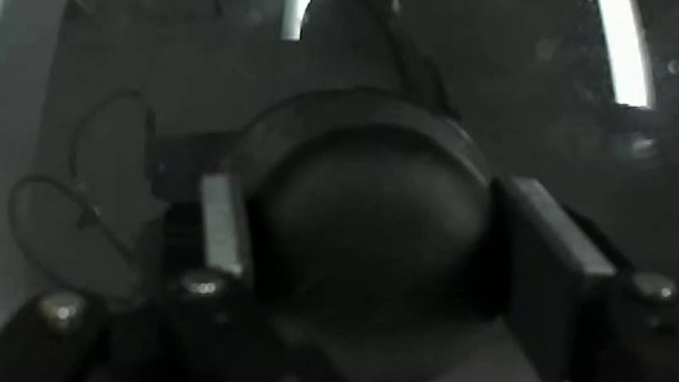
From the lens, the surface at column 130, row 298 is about 198 mm away.
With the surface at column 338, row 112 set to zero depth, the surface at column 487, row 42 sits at 43 mm.
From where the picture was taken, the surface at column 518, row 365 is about 194 mm away.
